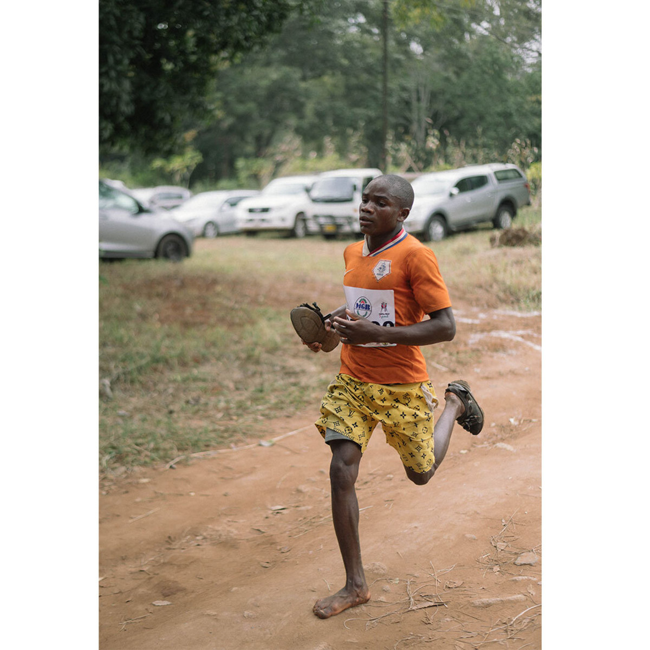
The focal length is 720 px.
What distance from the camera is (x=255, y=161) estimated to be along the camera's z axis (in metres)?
8.63

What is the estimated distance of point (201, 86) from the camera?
8.16 meters

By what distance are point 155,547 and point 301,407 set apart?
204 cm

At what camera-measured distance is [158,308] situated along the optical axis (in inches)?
318

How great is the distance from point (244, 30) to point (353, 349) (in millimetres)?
5579

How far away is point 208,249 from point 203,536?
6012 mm

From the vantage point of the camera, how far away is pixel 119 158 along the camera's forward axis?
503 inches

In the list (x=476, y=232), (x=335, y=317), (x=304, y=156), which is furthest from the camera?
(x=304, y=156)

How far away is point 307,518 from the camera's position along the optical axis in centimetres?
400

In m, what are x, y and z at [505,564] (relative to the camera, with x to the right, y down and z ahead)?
(0.74, 0.99, 2.98)

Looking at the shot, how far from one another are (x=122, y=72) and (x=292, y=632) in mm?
5635

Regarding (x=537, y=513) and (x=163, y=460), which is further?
(x=163, y=460)

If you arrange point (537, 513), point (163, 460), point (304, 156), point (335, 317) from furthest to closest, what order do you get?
point (304, 156)
point (163, 460)
point (537, 513)
point (335, 317)

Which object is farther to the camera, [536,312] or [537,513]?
[536,312]

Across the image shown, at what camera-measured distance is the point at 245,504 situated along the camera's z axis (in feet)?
14.4

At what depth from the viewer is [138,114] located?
311 inches

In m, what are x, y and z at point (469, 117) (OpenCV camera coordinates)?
(1.24, -1.79, 6.22)

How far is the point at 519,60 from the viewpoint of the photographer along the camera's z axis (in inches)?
228

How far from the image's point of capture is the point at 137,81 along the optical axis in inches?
295

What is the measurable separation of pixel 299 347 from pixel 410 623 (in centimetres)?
449

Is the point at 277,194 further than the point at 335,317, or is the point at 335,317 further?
the point at 277,194

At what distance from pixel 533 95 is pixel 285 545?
4100 millimetres

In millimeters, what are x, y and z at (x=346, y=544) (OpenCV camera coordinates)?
(80, 818, 2693)
